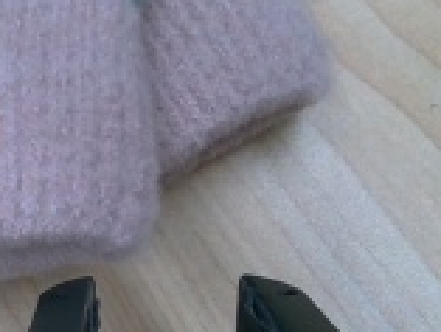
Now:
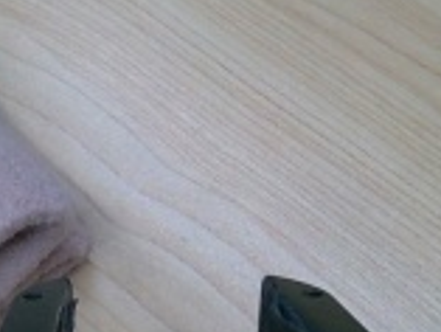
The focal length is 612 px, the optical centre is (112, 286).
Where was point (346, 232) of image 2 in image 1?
out of view
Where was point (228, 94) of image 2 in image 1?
out of view
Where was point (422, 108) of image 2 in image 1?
out of view
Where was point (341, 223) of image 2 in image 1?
out of view
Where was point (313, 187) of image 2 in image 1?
out of view
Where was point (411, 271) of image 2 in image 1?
out of view
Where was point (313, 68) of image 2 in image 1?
out of view
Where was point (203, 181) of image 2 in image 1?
out of view
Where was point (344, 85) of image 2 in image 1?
out of view
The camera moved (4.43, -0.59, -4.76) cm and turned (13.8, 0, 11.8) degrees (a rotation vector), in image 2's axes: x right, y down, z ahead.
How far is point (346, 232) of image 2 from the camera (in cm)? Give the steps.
In image 1: out of view, so can't triangulate
Estimated depth ≈ 19.0 cm
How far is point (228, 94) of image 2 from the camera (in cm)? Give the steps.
In image 1: out of view, so can't triangulate
Estimated depth ≈ 21.1 cm
